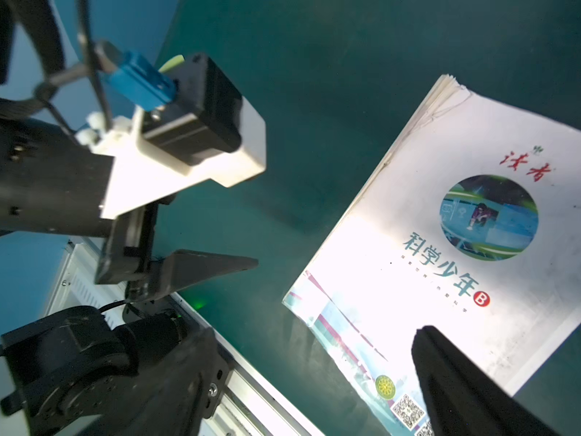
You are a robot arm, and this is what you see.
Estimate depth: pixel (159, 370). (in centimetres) The depth is 8.0 cm.
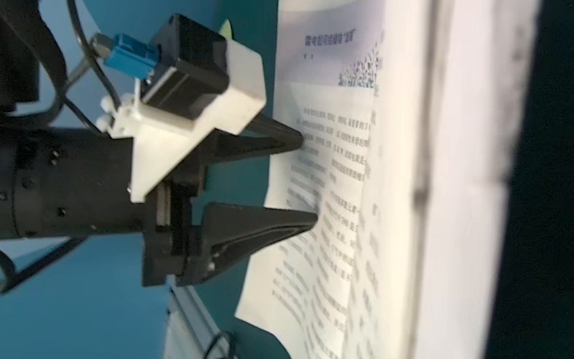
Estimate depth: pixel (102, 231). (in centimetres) The depth is 26.2 cm.
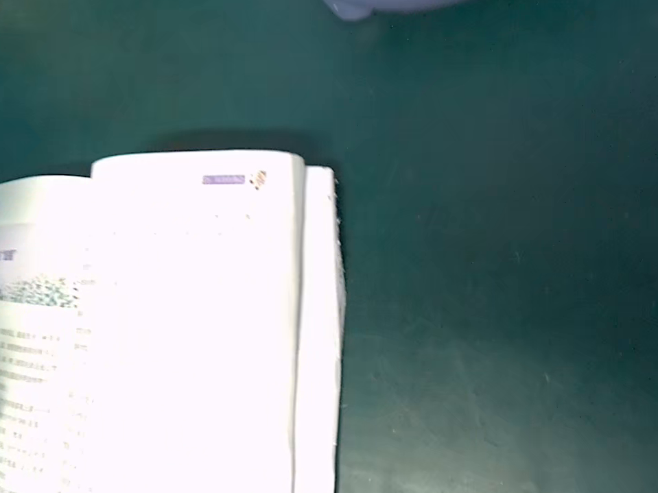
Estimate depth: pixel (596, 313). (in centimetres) The depth is 18.6 cm.
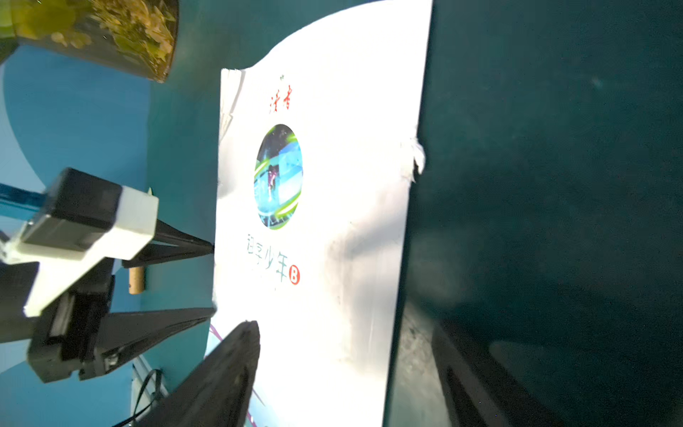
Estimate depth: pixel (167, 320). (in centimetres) The depth is 21.1 cm.
